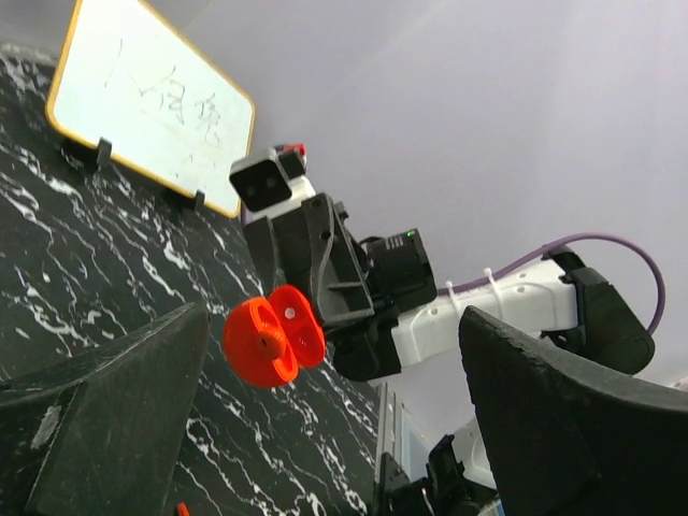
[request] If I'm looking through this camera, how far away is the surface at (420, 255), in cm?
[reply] Approx. 38.7 cm
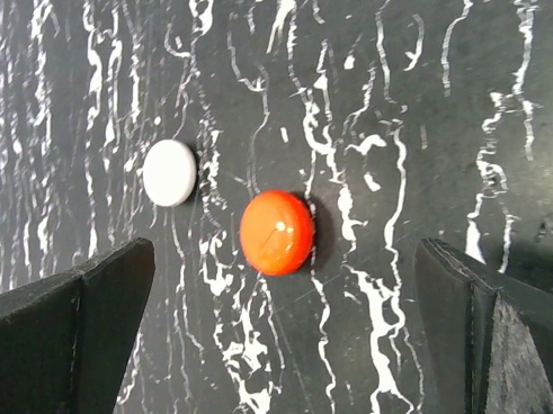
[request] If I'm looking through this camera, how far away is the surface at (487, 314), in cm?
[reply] Approx. 9.2 cm
